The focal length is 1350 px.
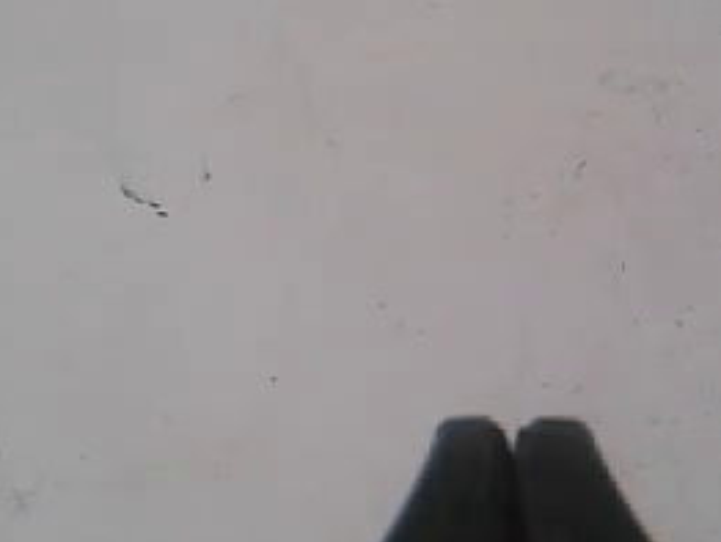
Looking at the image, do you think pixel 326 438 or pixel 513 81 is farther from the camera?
pixel 513 81

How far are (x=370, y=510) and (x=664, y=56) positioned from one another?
0.544 ft

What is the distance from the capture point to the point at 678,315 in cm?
28.8

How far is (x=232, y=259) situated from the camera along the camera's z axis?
28.4 centimetres

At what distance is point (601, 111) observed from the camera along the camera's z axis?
33.3 cm

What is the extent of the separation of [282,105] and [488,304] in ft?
0.244

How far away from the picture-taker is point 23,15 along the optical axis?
33.3 centimetres

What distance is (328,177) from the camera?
0.305m

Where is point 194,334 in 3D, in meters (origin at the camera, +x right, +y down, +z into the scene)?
(-0.032, 0.012, 0.270)

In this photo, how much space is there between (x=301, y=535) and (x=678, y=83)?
0.168m

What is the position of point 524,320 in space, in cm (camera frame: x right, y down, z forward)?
(3.4, 1.0, 28.2)

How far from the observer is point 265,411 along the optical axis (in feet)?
0.850

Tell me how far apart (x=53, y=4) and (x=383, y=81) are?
0.272 feet

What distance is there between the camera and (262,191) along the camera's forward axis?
29.9 centimetres

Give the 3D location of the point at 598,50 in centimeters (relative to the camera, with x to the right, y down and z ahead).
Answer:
(6.3, -5.8, 35.0)

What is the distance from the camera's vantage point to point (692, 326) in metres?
0.286

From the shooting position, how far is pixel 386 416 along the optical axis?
26.1 centimetres

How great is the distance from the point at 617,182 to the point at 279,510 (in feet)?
0.393

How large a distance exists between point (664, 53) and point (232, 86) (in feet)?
0.381

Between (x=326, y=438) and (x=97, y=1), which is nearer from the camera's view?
(x=326, y=438)
